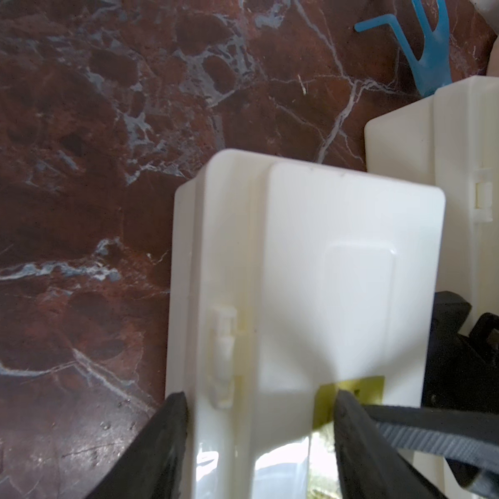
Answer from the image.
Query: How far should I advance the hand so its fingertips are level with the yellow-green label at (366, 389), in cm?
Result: 0.8 centimetres more.
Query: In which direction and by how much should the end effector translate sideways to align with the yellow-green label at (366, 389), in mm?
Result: From here, 40 millimetres right.
